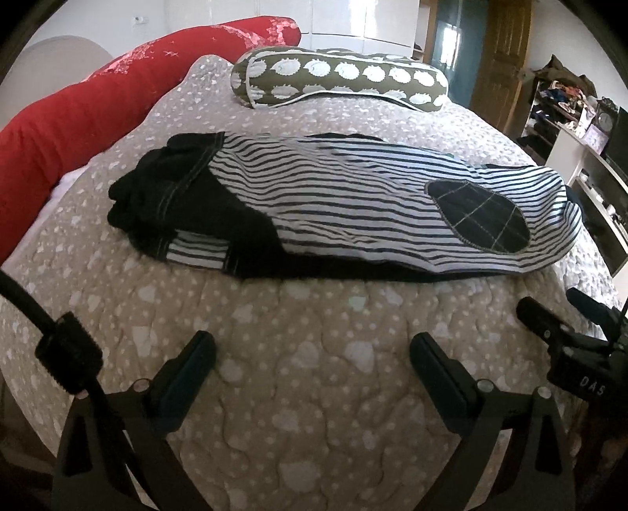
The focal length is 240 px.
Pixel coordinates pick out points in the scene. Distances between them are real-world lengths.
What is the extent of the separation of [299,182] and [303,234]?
0.046 m

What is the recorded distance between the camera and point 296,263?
128mm

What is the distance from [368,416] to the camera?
0.088 m

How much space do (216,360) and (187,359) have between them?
0.071 feet

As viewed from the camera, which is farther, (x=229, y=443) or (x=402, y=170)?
(x=402, y=170)

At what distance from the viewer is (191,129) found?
0.939ft

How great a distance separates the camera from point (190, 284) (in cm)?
12.5

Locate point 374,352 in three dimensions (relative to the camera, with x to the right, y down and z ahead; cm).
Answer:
(2.9, 4.2, 10.7)

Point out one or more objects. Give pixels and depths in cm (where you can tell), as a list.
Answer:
- long red cushion [98,105]
- green bolster pillow [337,80]: 31.9 cm
- pants [353,204]: 14.5 cm

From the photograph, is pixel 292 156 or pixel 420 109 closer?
pixel 292 156

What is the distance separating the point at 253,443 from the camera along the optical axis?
80mm

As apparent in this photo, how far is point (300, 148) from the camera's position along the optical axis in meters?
0.175

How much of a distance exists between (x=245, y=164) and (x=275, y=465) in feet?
0.623

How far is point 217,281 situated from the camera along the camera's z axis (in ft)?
0.416

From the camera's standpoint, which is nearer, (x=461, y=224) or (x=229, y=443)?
(x=229, y=443)

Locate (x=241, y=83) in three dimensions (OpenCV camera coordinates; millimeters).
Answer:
(-121, -304, 307)

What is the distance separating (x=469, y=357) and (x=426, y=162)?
0.171 m

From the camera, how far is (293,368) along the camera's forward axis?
0.101 meters
